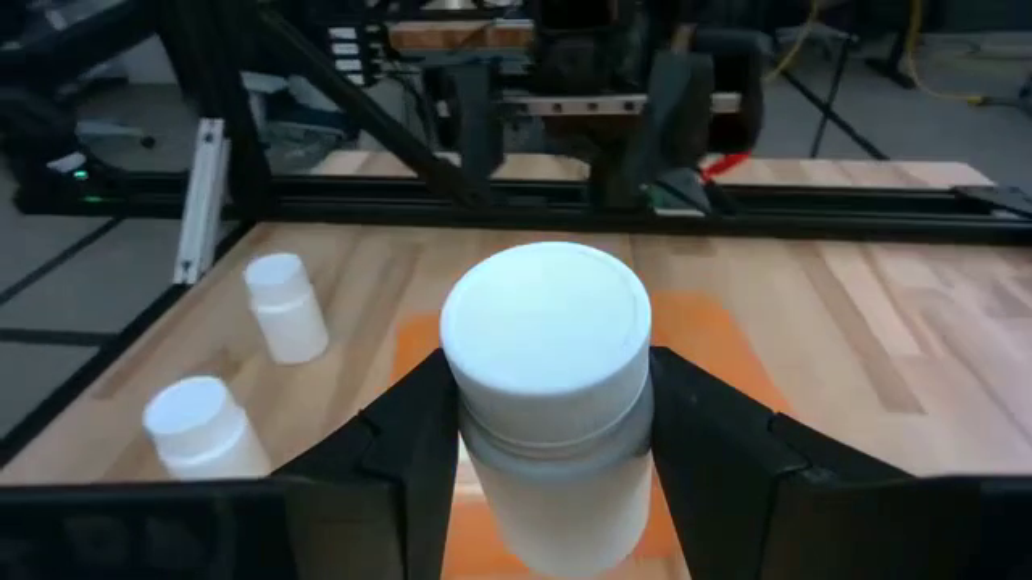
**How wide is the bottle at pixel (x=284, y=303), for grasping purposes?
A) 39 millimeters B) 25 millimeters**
A

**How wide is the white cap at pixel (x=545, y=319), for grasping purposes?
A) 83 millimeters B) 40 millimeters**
B

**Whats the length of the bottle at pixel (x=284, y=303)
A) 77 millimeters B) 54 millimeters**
A

